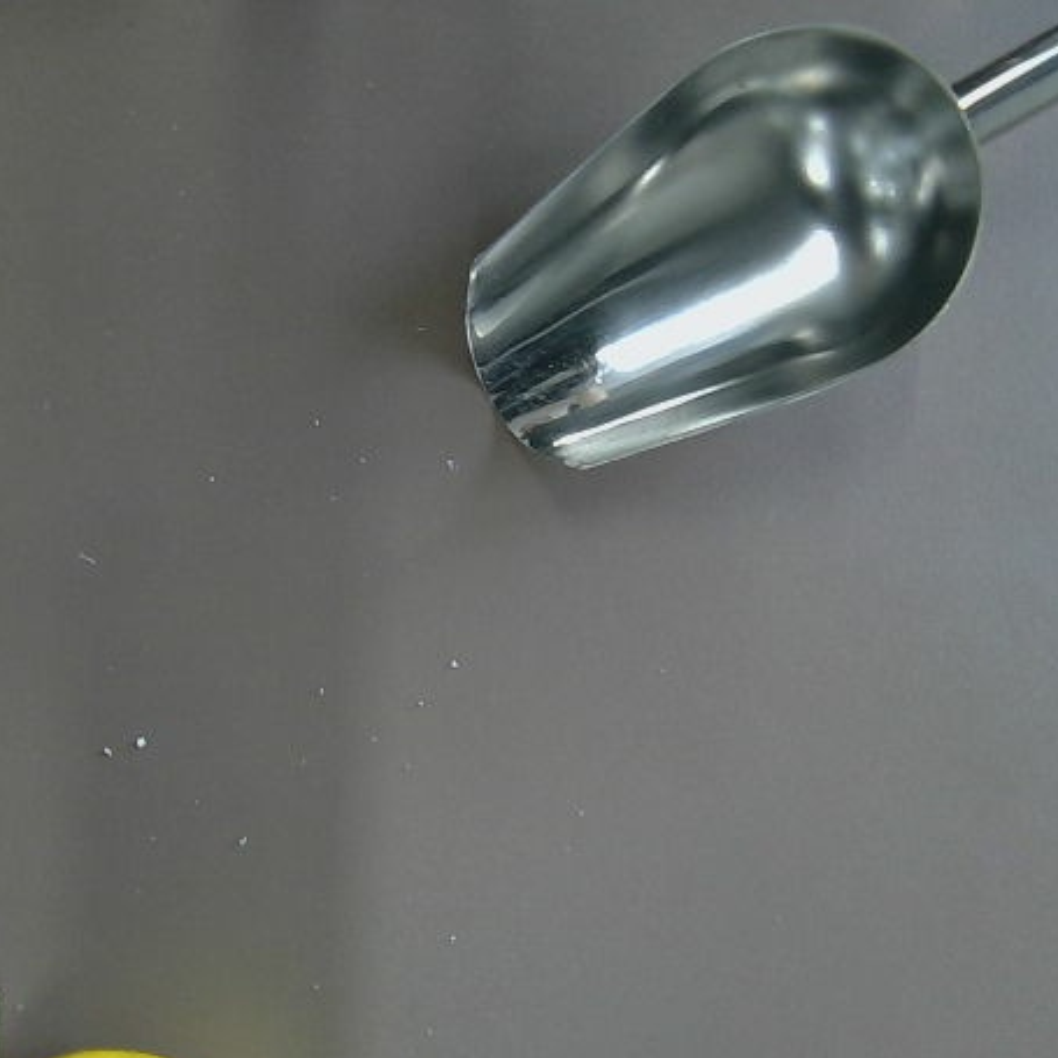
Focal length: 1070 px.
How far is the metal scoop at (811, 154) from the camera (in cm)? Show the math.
Real span ~ 9.4 cm
Edges: (723, 49), (940, 308)
Span in pixels = sqrt((940 - 723)**2 + (308 - 49)**2) = 338 px
Depth = focal length * real span / span in pixels = 1070 * 9.4 / 338 = 29.8 cm
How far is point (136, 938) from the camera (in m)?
0.346
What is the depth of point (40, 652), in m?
0.344
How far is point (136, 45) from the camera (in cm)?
34.0
